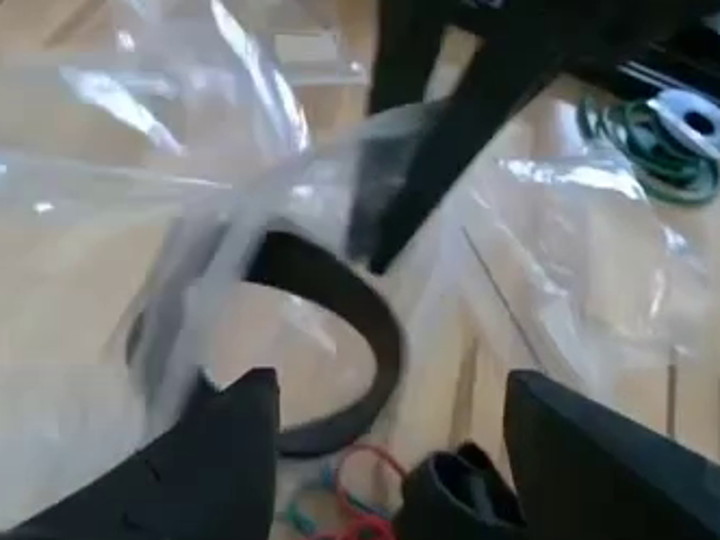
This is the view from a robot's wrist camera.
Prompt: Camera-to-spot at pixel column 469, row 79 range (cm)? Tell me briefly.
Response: Close to 12.9 cm.

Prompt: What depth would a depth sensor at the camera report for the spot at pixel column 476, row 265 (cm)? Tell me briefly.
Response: It's 40.6 cm away.

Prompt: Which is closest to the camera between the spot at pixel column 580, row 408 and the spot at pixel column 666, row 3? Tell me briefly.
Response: The spot at pixel column 580, row 408, I think.

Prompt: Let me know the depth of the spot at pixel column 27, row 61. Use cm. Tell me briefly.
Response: 38.5 cm or so.

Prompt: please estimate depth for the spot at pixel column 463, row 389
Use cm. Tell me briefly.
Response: Roughly 35.4 cm from the viewpoint.

